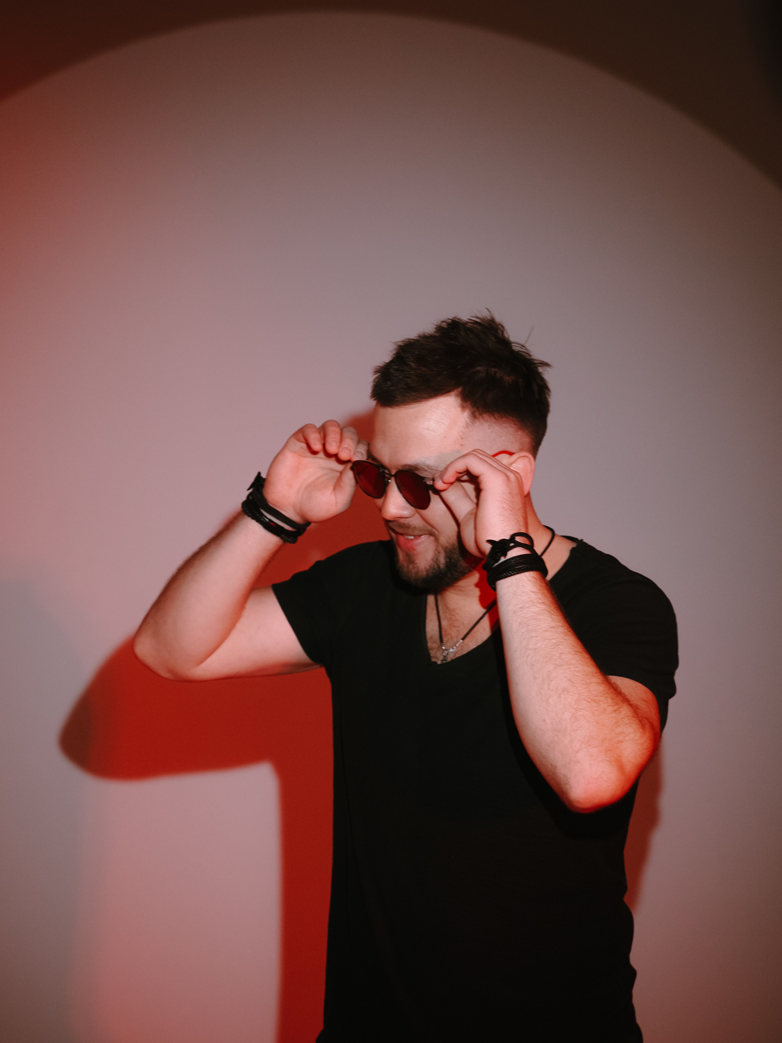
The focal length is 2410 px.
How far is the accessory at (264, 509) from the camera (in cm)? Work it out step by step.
Edge pixels: (249, 486), (299, 536)
Actual span ~ 7.5 cm
Span in the image = sqrt((299 - 249)**2 + (536 - 486)**2) = 71 px
Depth = focal length * actual span / span in the image = 2410 * 7.5 / 71 = 254.6 cm
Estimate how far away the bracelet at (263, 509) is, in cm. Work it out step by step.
Edge pixels: (249, 486), (299, 536)
Actual span ~ 7.5 cm
Span in the image = sqrt((299 - 249)**2 + (536 - 486)**2) = 71 px
Depth = focal length * actual span / span in the image = 2410 * 7.5 / 71 = 254.6 cm
